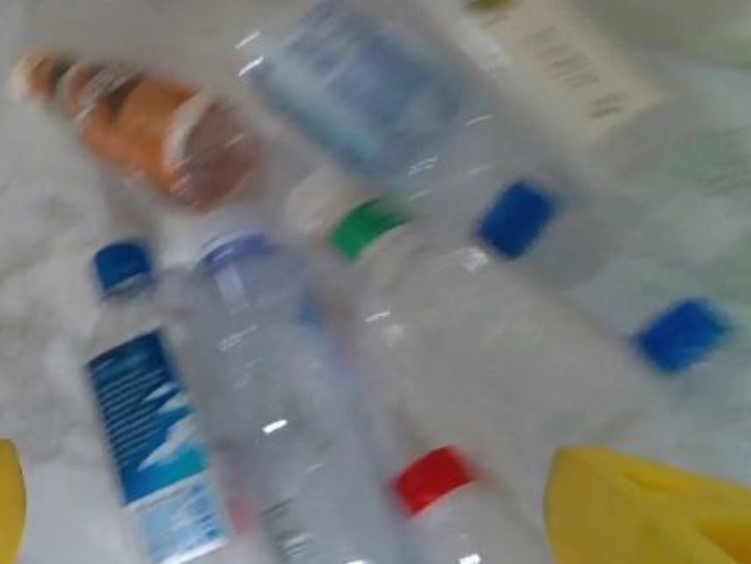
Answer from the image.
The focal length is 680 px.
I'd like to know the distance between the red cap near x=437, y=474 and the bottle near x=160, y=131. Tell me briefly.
It comes to 18.5 cm.
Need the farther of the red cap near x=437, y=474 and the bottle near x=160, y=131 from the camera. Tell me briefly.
The farther one is the bottle.
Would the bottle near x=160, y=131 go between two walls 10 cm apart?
Yes
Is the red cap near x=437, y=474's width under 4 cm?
Yes
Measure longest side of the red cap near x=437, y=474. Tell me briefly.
It's 2.9 cm long.
